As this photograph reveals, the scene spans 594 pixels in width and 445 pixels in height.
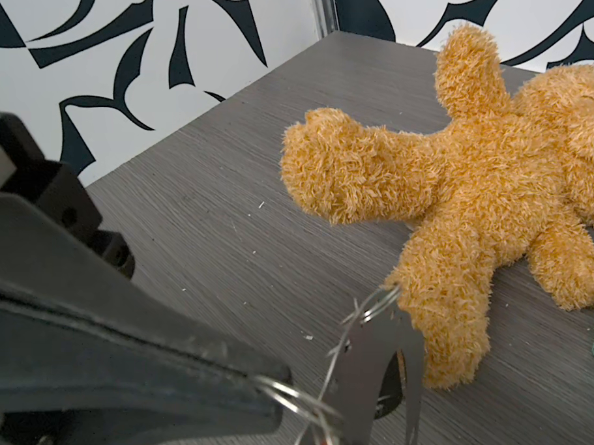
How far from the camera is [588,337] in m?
0.294

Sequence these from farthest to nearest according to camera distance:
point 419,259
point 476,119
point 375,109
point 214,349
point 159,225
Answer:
point 375,109 > point 159,225 > point 476,119 > point 419,259 > point 214,349

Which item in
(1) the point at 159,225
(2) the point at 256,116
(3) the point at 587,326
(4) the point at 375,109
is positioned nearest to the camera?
(3) the point at 587,326

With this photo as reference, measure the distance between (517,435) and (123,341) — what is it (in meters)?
0.262

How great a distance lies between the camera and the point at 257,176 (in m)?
0.532

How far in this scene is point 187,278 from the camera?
17.32 inches

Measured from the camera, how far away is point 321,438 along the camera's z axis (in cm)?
9.0

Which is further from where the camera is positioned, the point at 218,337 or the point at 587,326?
the point at 587,326

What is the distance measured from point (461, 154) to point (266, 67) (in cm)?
56.6

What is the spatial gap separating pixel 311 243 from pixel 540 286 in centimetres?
20.5

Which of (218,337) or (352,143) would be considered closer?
(218,337)

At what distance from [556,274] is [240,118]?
470 mm

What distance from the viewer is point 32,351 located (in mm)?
92

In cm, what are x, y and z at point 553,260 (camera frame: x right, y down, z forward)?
(19.2, 2.6, 31.0)

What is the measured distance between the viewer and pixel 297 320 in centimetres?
37.1

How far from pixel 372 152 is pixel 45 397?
0.228m

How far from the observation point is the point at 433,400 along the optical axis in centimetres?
29.4

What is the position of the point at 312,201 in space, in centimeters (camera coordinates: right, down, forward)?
(1.1, -1.3, 29.0)

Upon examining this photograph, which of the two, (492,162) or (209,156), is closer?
(492,162)

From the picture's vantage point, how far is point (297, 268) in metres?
0.410

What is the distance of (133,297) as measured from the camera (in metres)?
0.103

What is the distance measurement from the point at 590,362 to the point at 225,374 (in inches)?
11.33

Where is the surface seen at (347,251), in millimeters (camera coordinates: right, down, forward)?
(48, 25, 410)
